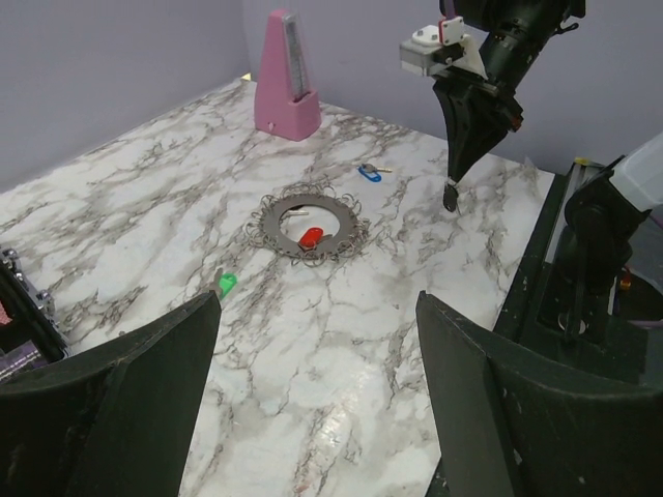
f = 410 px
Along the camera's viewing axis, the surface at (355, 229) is 573 mm out.
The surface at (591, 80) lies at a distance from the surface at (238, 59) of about 723 mm.
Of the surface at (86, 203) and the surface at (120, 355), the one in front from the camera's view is the surface at (120, 355).
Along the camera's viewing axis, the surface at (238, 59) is 942 mm out.
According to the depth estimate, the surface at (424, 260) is 538 mm from the camera.
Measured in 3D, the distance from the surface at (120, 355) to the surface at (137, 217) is 549 mm.
